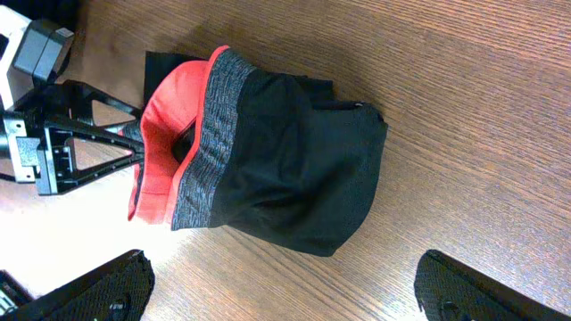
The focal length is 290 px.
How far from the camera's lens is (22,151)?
23.0 cm

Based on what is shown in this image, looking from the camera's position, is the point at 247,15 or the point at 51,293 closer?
the point at 51,293

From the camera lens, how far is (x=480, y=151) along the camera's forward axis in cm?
23.2

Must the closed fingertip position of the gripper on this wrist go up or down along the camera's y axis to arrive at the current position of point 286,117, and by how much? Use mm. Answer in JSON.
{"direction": "up", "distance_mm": 72}

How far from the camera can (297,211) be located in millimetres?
271

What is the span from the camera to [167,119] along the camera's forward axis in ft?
0.949

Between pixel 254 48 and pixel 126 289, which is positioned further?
pixel 254 48

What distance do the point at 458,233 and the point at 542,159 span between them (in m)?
0.084

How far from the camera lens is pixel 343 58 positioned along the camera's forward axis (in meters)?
0.266

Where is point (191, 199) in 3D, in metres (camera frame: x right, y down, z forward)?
(-0.080, 0.035, 0.252)

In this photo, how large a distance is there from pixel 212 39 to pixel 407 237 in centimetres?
28.2

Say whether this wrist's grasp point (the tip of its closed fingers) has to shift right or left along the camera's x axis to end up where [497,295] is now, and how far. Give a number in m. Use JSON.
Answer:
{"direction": "right", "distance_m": 0.048}

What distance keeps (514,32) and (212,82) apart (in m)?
0.237

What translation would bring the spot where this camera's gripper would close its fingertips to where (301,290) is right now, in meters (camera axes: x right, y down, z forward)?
(0.019, 0.103, 0.209)

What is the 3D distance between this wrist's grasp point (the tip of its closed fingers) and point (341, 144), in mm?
171

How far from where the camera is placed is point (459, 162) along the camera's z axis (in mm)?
238

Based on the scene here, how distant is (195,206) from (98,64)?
27.6 centimetres

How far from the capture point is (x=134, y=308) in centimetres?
8.7

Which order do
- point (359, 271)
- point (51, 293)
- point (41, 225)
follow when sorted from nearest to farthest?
point (51, 293) < point (359, 271) < point (41, 225)

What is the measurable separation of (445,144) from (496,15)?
10.4 cm

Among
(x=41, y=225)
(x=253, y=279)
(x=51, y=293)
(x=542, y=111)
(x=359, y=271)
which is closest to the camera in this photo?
(x=51, y=293)

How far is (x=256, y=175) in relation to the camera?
259 millimetres

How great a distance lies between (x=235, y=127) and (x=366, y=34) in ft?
0.468

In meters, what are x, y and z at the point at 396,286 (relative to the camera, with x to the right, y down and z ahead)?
(0.105, 0.118, 0.266)

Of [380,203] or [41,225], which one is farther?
[41,225]

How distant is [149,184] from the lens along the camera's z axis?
25.9cm

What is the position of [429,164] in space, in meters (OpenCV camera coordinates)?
(0.126, 0.004, 0.247)
